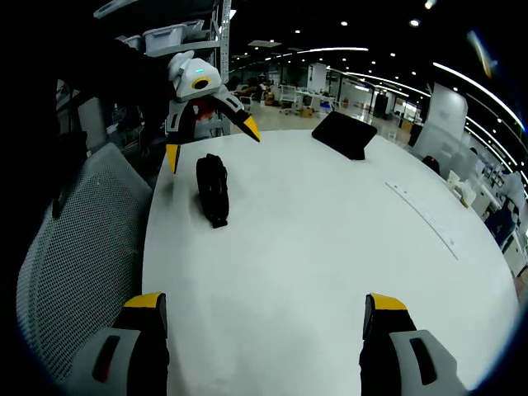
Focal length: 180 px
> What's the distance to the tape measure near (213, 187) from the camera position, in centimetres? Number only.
26.2
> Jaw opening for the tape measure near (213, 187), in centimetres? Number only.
4.6
